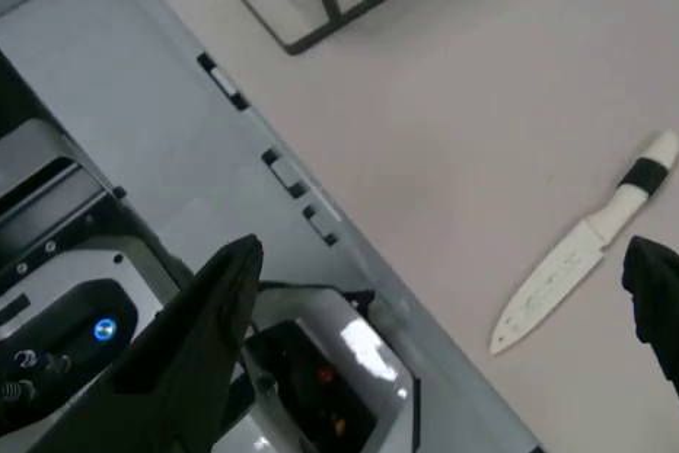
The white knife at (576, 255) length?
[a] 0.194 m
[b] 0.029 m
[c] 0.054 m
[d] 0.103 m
a
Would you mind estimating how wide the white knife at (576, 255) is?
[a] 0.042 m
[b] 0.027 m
b
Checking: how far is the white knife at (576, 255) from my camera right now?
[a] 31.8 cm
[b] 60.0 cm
a
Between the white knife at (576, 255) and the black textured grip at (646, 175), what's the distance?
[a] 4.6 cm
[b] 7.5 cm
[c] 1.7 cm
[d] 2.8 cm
b
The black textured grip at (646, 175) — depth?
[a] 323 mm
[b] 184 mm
a
